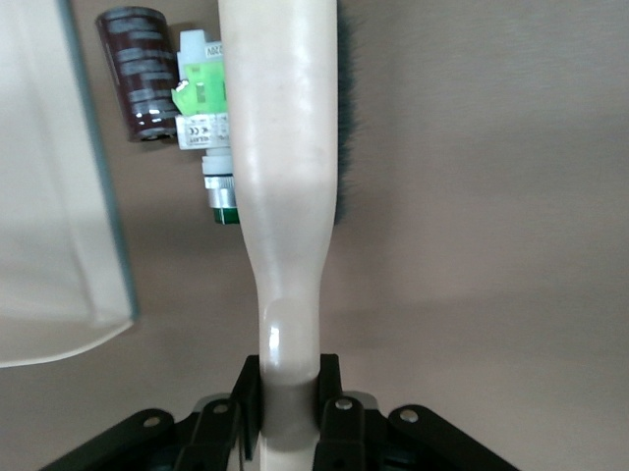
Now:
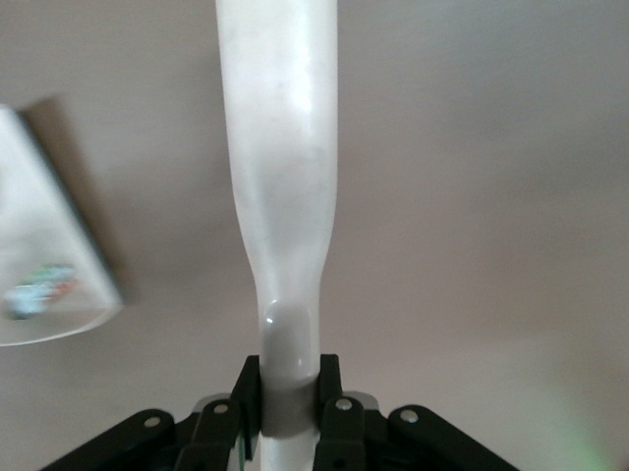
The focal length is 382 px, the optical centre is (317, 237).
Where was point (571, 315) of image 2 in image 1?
out of view
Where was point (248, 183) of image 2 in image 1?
moved
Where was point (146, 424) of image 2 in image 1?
on the gripper
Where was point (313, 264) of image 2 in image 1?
moved
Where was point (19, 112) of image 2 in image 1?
out of view
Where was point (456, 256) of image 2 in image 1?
out of view
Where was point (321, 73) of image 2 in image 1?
moved
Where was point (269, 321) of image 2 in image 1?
moved
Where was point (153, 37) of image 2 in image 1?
out of view
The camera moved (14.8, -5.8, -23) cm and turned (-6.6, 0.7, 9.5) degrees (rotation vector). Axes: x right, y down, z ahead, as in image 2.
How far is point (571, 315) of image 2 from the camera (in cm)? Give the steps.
Same point in image 1: out of view, so can't triangulate
Depth ≈ 40.0 cm
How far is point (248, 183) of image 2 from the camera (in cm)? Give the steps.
Same point in image 1: it moved, so can't triangulate
Depth ≈ 14.9 cm
